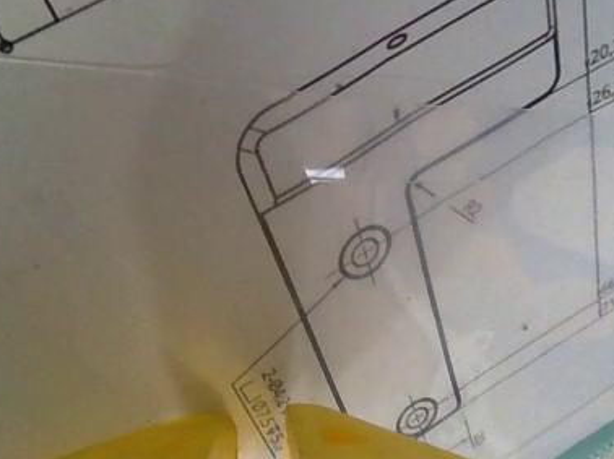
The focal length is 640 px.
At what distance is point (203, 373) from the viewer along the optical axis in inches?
3.29

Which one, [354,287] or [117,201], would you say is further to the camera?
[354,287]

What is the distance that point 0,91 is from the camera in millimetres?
54

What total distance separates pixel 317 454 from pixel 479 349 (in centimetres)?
4.5

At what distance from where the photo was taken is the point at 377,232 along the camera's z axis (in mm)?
87

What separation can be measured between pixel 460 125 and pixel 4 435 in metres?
0.068

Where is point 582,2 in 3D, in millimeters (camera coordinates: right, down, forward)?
(35, -29, 84)

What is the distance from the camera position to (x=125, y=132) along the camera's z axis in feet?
0.204

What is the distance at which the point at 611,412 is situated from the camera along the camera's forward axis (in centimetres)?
14.7

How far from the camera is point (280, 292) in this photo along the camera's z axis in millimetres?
84

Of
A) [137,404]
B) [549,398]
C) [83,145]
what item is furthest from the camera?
[549,398]

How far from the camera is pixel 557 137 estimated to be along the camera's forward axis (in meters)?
0.095

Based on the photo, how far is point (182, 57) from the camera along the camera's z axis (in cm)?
6.2

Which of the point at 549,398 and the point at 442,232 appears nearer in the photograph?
the point at 442,232

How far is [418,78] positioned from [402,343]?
42 millimetres

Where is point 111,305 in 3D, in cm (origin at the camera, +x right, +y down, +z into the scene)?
(-2.2, 0.9, 7.2)

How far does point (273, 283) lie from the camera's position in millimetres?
82

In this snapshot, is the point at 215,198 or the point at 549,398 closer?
the point at 215,198

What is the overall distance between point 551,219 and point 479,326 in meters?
0.021

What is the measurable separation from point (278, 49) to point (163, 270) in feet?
0.092

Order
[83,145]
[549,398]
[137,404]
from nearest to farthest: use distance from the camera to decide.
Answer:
[83,145] < [137,404] < [549,398]

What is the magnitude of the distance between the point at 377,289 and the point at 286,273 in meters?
0.016

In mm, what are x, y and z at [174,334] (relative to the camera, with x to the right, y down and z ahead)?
(-16, 13, 78)
